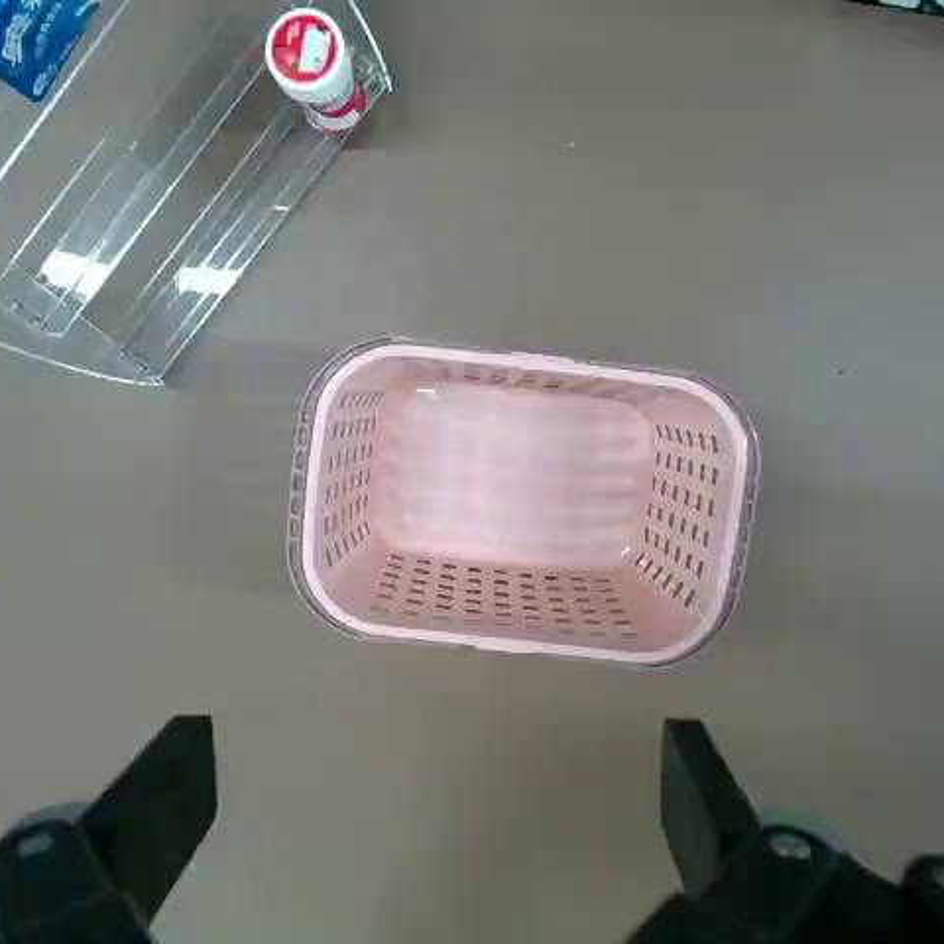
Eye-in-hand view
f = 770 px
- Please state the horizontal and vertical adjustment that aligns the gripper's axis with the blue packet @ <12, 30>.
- Shift 0.236 m left and 0.250 m up.
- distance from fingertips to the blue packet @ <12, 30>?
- Around 0.432 m, I'd say.
